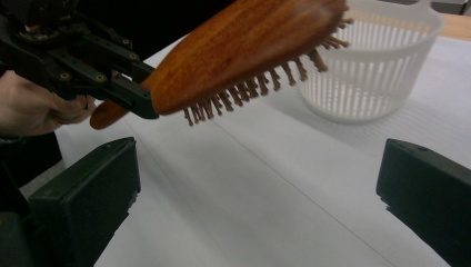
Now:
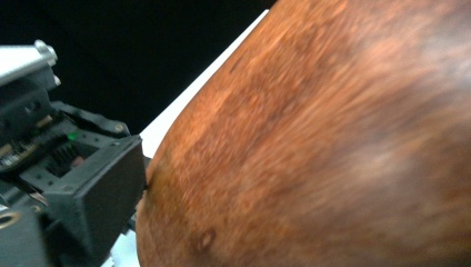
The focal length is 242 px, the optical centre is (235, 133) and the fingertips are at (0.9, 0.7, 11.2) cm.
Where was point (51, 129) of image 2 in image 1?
[73, 25]
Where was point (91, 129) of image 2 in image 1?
[103, 36]
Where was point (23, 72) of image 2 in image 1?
out of view
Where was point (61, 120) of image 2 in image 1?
[80, 21]
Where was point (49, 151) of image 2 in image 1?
[66, 43]
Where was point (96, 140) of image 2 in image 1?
[107, 45]
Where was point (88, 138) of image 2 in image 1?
[100, 41]
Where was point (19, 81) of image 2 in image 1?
out of view
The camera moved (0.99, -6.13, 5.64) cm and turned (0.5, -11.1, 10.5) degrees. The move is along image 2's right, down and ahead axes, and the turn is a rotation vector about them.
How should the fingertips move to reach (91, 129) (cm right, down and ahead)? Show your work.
In image 1: (103, 36)
Lens distortion: small
With the camera's turn undone = (103, 36) rotated by (-0.5, 11.1, -10.5) degrees = (145, 66)
Shift in y = 66 - 129 = -63 px
Pixels from centre = 66 - 133 = -67 px
Depth = (focal length · move down - pixels from centre · move ahead) / shift = (242 · (-6.13) - (-67) · 5.64) / (-63) = (-1483.46 - (-377.88)) / (-63) = -1105.58 / (-63) = 17.5 cm
Right of the camera = (x - centre x) · depth / focal length = (91 - 235) · 17.5 / 242 = -10.4 cm
Down from the camera = (y - centre y) · depth / focal length = (129 - 133) · 17.5 / 242 = -0.3 cm
Offset = (right, down, depth) - fingertips = (-10.4, -0.3, 17.5) - (0.9, 0.7, 11.2) = (-11.3, -1.0, 6.3) cm
Would the fingertips close on that exact spot? no
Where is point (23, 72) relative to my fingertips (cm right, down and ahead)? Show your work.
In image 1: out of view, so can't triangulate
Depth by eye ≈ 13.3 cm
Right of the camera = (x - centre x) · depth / focal length = (23 - 235) · 13.3 / 242 = -11.7 cm
Down from the camera = (y - centre y) · depth / focal length = (72 - 133) · 13.3 / 242 = -3.4 cm
Offset = (right, down, depth) - fingertips = (-11.7, -3.4, 13.3) - (0.9, 0.7, 11.2) = (-12.6, -4.1, 2.1) cm
Would the fingertips close on that exact spot? no
